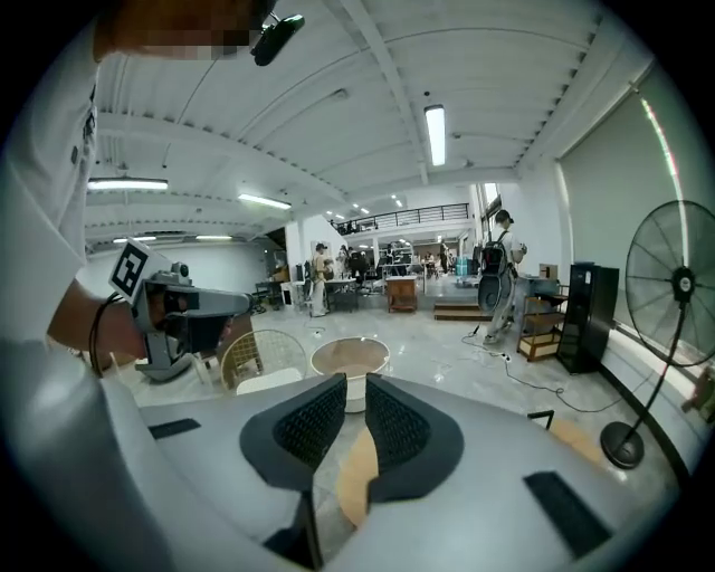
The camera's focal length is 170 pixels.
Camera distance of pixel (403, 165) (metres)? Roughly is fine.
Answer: Somewhere near 2.7 m.
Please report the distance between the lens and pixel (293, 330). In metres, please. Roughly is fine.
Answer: Pixel (293, 330) sits about 3.1 m away.
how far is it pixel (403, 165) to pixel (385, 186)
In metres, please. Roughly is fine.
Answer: They're about 0.8 m apart.
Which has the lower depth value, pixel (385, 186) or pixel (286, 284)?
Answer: I'd say pixel (385, 186).
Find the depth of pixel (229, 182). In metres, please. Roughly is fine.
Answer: Depth: 2.2 m.
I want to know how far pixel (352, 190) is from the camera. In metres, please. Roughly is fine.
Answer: I'd say 3.7 m.
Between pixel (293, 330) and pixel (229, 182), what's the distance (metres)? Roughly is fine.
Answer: Estimated: 3.0 m.
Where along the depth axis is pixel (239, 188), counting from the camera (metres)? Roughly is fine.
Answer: Roughly 2.5 m from the viewpoint.
